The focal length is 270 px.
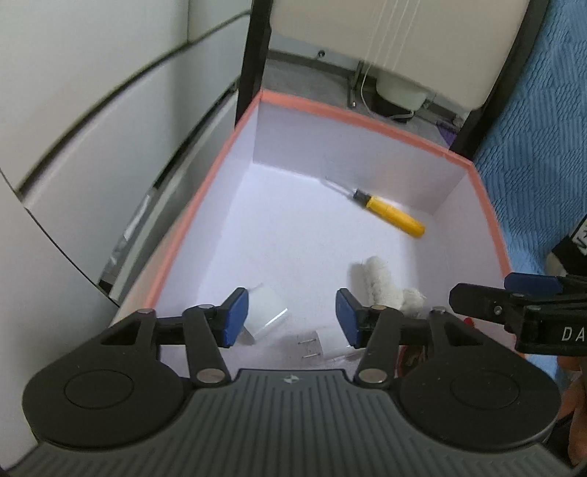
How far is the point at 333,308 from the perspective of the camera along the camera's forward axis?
29.8 centimetres

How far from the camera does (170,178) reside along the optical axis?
552 mm

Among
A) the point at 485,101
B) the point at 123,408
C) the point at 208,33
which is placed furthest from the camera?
the point at 208,33

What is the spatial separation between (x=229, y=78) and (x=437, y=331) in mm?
801

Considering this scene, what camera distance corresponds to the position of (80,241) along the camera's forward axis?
0.287 meters

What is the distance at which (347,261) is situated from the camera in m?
0.341

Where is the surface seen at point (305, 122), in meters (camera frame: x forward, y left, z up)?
(0.352, -0.021, 0.142)

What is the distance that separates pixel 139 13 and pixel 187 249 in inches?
12.42

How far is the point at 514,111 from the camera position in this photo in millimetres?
268

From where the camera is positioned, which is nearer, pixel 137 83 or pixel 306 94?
pixel 137 83

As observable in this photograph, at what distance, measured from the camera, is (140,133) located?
1.235 feet

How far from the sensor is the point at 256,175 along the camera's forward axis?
0.404 metres

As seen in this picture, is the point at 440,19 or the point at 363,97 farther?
the point at 363,97

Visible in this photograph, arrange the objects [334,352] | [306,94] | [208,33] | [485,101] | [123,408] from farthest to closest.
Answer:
[306,94], [208,33], [485,101], [334,352], [123,408]

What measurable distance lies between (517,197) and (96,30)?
2.193ft

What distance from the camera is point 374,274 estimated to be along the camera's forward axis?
29.5 cm

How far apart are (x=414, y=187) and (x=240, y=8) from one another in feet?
1.971

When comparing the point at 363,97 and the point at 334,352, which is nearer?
the point at 334,352

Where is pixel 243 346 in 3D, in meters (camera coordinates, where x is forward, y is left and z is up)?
(0.254, 0.046, -0.117)

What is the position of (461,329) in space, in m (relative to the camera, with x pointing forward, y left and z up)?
(0.076, -0.058, -0.034)

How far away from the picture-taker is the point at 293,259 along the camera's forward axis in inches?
12.91

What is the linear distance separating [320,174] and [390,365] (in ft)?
1.212

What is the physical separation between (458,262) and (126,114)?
0.503 m
